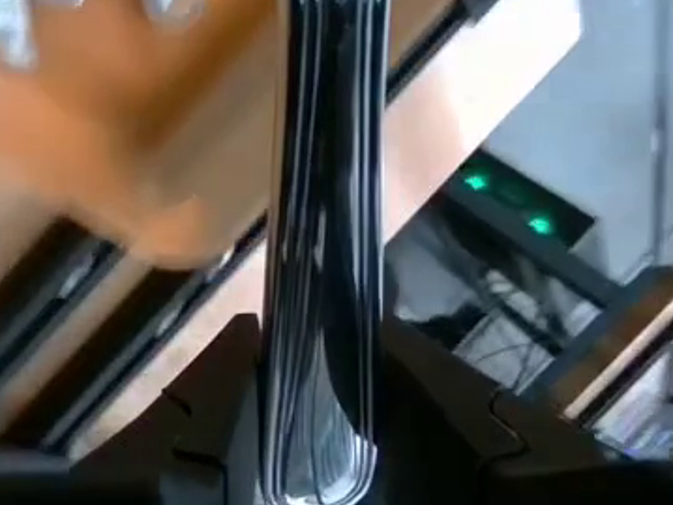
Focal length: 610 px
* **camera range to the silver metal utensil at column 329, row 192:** 0.083 meters
